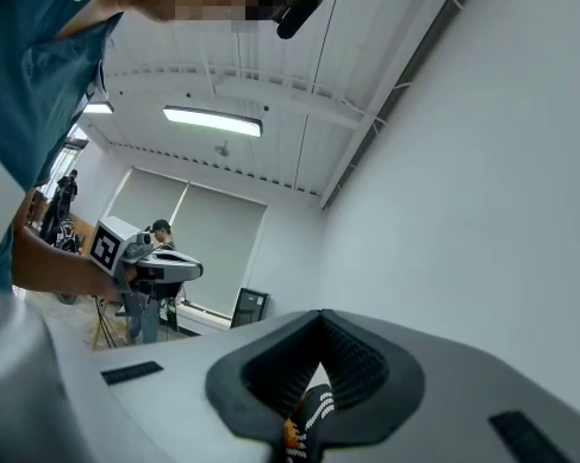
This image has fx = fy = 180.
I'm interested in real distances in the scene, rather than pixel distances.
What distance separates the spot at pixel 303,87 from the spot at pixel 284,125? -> About 0.56 meters.
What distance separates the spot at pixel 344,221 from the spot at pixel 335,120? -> About 1.04 meters.
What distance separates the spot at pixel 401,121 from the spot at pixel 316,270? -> About 2.40 meters.
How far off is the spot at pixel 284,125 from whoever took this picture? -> About 1.89 meters.
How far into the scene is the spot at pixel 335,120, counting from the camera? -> About 1.41 meters.
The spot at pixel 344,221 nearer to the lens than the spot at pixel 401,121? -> No.
